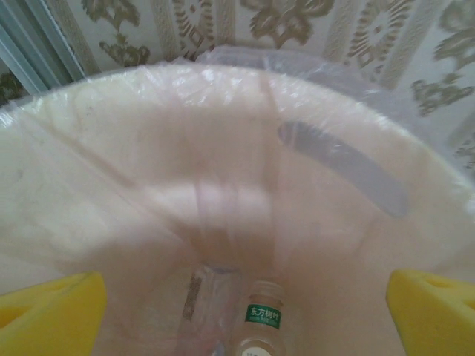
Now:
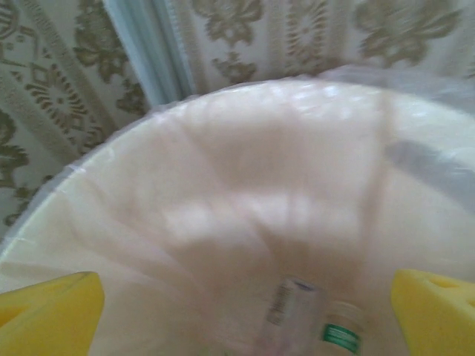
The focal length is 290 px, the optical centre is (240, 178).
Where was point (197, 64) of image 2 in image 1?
[83, 49]
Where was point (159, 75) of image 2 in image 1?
[35, 62]
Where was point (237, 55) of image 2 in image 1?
[125, 37]
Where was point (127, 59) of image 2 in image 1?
out of view
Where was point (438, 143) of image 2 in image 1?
[317, 122]
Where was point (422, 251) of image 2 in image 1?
[321, 224]
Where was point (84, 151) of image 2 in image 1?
out of view
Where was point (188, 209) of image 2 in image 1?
[80, 214]
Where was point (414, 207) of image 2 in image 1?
[308, 184]
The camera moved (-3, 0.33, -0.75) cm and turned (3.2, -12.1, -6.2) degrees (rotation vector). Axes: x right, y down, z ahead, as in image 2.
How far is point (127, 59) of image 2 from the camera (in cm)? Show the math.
In image 1: out of view, so can't triangulate
Depth by eye ~ 28.2 cm
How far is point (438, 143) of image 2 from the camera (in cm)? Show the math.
In image 1: (317, 122)
Lens distortion: small
With the camera's turn undone = (317, 122) rotated by (-3.2, 12.1, 6.2) degrees = (392, 147)
Parallax in x = 392 - 438 = -46 px
Pixels from centre = 392 - 240 = 152 px
Depth = (focal length * move right - pixels from centre * move ahead) / parallax = (290 * (-3) - 152 * (-0.75)) / (-46) = (-870 - (-114)) / (-46) = -756 / (-46) = 16.4 cm
